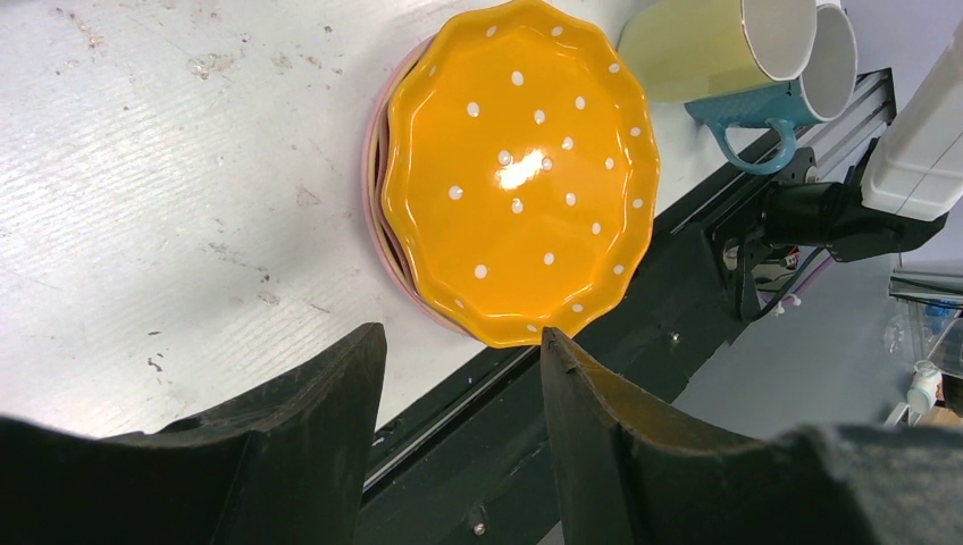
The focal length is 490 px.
Under 0.27 m from my fingertips to the orange dotted plate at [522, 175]?

yes

Is the pale-yellow mug still farther away than 0.47 m along the line the tool tip is pointing?

no

Tell me whether the pale-yellow mug sits left of the fingers.

no

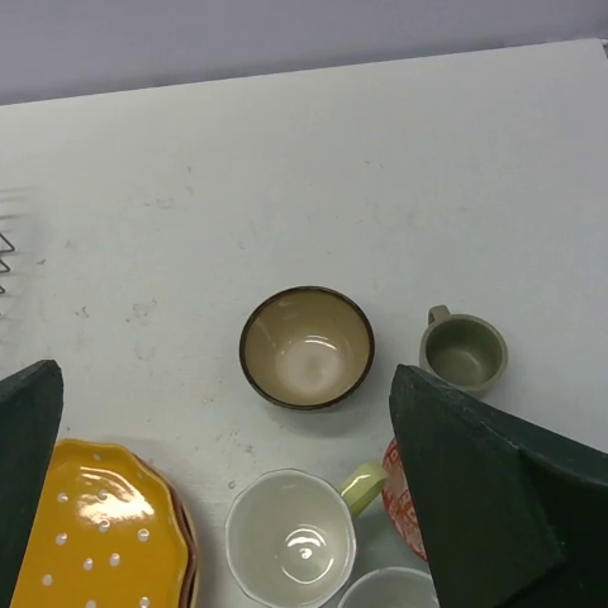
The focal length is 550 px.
Under 0.2 m from my fingertips to the dark brown bowl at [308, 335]?

no

Is the orange plate at [107, 556] still farther away than 0.08 m along the line the tool tip is pointing?

no

Tell me whether the orange plate at [107, 556] sits left of the fingers.

yes

